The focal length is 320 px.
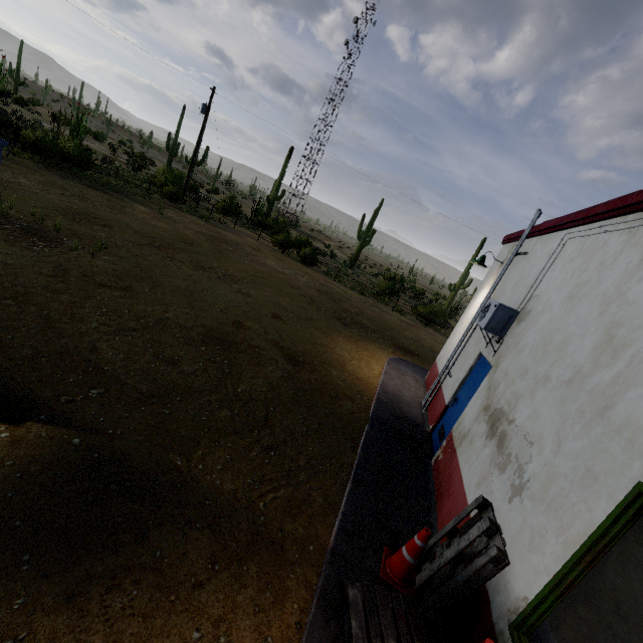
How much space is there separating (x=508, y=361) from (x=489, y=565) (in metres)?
2.99

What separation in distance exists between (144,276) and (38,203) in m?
5.43

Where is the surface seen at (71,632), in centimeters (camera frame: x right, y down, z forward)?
(-173, 216, 223)

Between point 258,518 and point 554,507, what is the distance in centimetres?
290

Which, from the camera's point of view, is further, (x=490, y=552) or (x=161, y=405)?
(x=161, y=405)

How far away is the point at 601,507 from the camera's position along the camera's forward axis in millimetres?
2359

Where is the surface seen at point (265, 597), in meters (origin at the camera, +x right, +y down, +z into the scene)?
(-0.51, 2.52, 2.94)

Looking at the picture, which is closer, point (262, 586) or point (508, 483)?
point (262, 586)

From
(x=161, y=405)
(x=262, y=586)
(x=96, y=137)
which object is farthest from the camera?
(x=96, y=137)

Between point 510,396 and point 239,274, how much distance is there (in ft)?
35.5

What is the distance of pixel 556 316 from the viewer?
4.39m

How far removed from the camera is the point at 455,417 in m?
6.38

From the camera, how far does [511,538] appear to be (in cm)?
309

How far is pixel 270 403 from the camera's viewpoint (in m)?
5.77

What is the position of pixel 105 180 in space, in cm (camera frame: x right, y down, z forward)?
(-1305, -855, 1947)

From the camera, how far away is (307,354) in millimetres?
8539

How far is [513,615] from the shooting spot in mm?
2621

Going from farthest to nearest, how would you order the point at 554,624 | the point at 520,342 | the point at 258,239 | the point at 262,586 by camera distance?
the point at 258,239 > the point at 520,342 > the point at 262,586 > the point at 554,624

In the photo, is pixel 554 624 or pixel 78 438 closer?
pixel 554 624

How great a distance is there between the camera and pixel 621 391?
2713mm

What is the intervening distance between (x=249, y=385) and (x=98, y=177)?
19.9 m

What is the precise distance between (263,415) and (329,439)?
1192 mm

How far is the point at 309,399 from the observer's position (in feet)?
21.4
